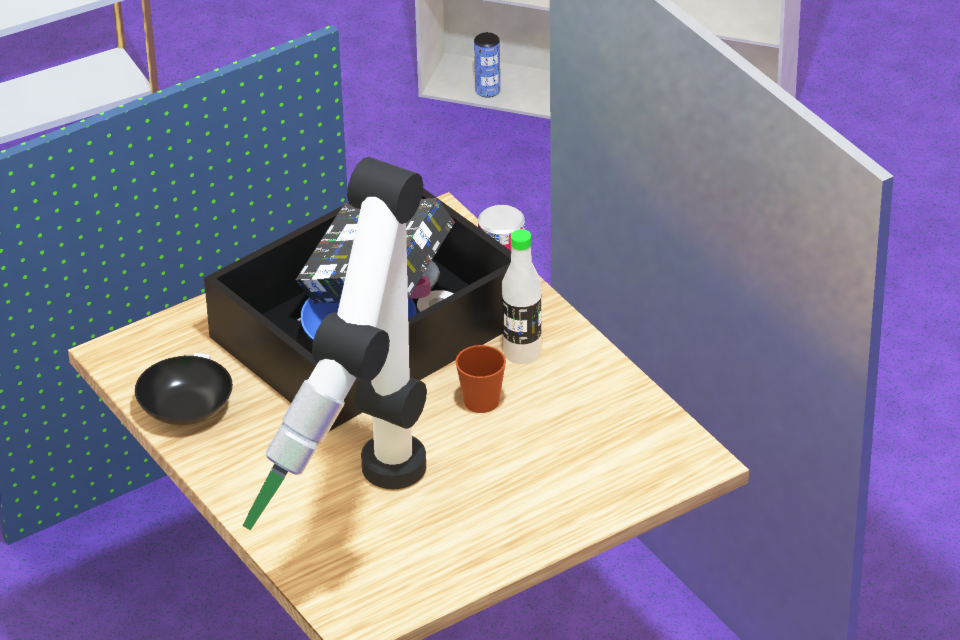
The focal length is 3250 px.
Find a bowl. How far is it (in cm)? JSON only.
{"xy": [183, 389], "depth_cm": 500.6}
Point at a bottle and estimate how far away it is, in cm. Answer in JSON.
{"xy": [521, 303], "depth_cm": 496.6}
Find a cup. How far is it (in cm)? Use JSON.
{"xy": [481, 377], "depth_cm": 489.8}
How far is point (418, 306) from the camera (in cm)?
512.2
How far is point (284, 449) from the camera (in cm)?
442.3
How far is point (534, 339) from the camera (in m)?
5.021
